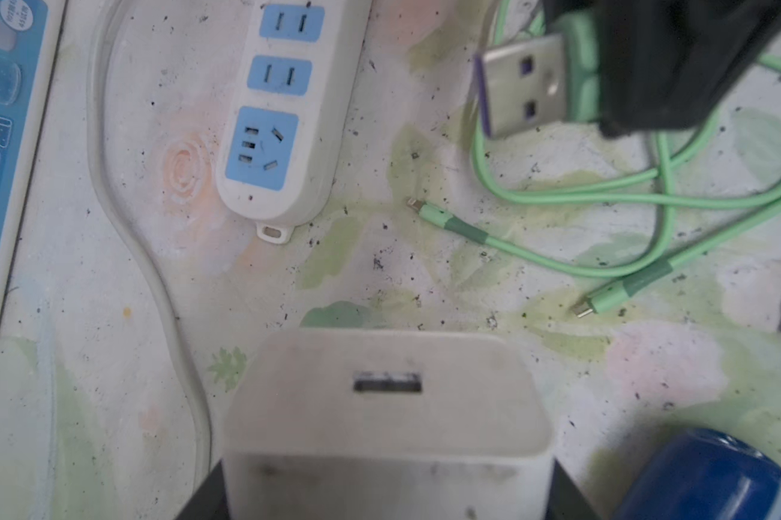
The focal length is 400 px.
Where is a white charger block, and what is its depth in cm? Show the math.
Pixel: (387, 457)
Endpoints: (222, 459), (553, 459)
Span in pixels = 553 - 222 = 331 px
Physical span ~ 5.0 cm
Depth = focal length * physical span / span in pixels = 400 * 5.0 / 331 = 6.0 cm
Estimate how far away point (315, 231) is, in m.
0.210
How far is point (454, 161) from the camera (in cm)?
18.9
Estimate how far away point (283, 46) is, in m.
0.192
